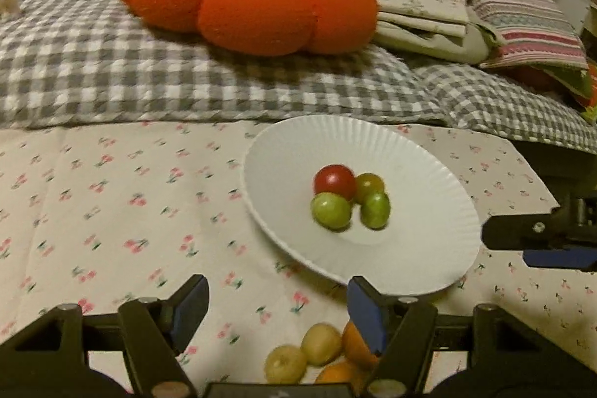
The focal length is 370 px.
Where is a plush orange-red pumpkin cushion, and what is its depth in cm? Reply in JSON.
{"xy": [257, 6], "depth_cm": 34.9}
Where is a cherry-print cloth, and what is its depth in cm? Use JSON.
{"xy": [7, 224], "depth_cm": 24.5}
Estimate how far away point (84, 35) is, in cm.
36.2
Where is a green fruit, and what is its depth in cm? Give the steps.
Pixel: (331, 210)
Endpoints: (312, 201), (350, 220)
Apparent span = sqrt((350 - 312)^2 + (220 - 201)^2) = 42 px
Real span ≈ 3.6 cm
Distance from the camera = focal length * real span / apparent span = 370 * 3.6 / 42 = 31.7 cm
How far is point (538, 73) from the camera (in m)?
0.631
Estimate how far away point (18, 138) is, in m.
0.315
